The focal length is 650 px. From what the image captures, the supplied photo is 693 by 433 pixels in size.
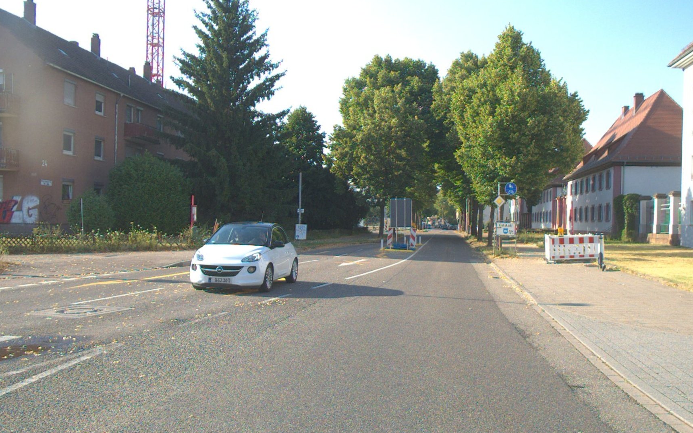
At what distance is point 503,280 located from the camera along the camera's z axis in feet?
65.0

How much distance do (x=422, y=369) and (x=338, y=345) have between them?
153 centimetres

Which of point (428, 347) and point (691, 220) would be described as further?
point (691, 220)

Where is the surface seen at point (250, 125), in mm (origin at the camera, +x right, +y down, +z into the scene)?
(-6490, -5895, 44261)

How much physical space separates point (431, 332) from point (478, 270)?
48.3 ft

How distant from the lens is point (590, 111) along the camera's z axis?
106 ft

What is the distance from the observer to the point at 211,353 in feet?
24.5

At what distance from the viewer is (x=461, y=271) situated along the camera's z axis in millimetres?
22844

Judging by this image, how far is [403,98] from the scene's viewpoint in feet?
187

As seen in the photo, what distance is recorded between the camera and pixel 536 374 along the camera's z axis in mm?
7007

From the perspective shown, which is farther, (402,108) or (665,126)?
(665,126)

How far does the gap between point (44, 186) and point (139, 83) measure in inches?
773

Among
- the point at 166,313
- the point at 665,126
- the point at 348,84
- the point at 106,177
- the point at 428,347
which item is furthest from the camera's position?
the point at 348,84

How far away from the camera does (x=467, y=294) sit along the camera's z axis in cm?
1496

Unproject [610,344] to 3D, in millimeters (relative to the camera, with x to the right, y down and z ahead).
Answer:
(3612, 1668, 8809)

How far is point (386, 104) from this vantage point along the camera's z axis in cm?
5801

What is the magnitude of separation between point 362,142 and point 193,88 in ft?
46.5

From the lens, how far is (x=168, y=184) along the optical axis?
40.0 m

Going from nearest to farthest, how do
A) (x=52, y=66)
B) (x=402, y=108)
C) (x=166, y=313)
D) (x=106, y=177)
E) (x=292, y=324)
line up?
1. (x=292, y=324)
2. (x=166, y=313)
3. (x=52, y=66)
4. (x=106, y=177)
5. (x=402, y=108)

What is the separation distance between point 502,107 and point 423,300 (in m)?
20.0

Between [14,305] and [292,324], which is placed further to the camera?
[14,305]

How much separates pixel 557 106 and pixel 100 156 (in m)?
29.7

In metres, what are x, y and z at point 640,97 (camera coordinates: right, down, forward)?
(30.87, -11.91, 67.67)
